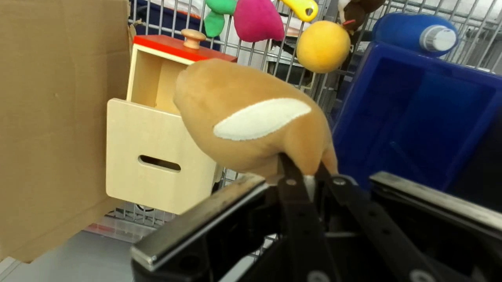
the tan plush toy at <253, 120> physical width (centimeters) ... 5.8
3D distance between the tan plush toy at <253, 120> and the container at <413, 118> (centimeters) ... 34.2
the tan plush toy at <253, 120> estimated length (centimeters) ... 9.7
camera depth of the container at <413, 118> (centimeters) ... 40.4
